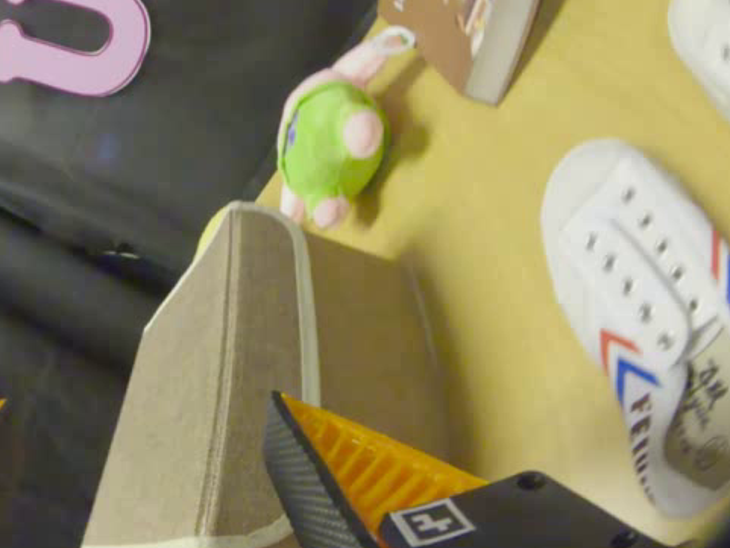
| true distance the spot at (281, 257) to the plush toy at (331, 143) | 20cm |
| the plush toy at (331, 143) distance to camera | 47cm |
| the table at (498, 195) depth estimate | 39cm |
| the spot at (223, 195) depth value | 100cm |
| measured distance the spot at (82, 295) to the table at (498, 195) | 86cm |
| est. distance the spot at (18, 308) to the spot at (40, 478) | 41cm |
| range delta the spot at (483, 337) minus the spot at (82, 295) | -54cm |
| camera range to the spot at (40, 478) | 66cm |
